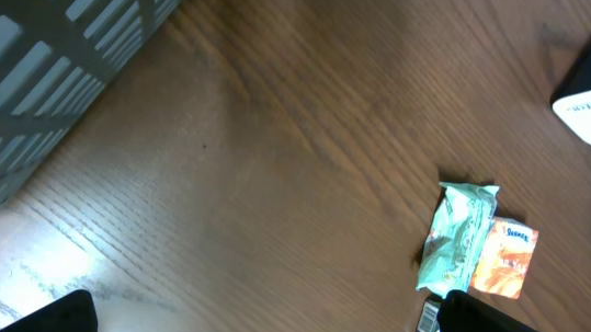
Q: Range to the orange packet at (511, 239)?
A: Estimated at 34.8 cm.
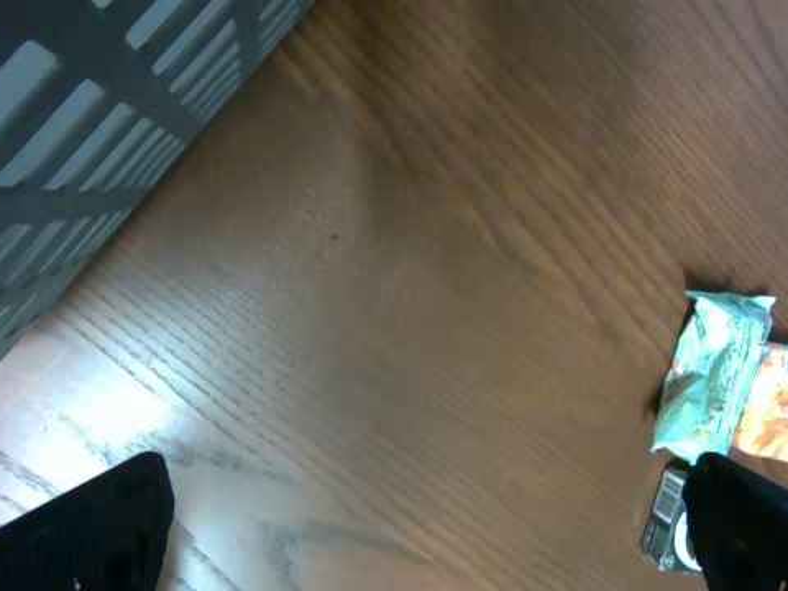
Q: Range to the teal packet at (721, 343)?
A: Estimated at 33.0 cm.
